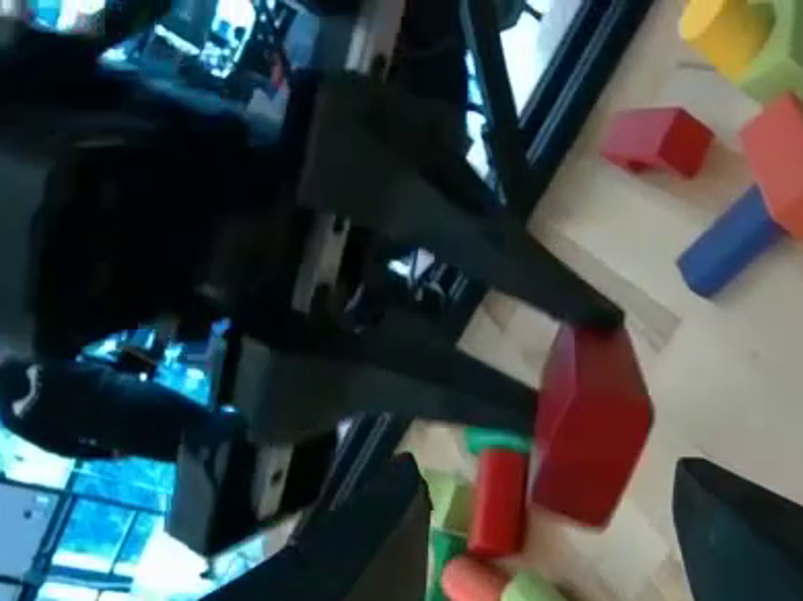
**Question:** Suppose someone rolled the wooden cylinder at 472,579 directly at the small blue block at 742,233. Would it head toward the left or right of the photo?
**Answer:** Right.

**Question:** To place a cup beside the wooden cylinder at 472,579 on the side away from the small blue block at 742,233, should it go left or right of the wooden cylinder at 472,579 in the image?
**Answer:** Left.

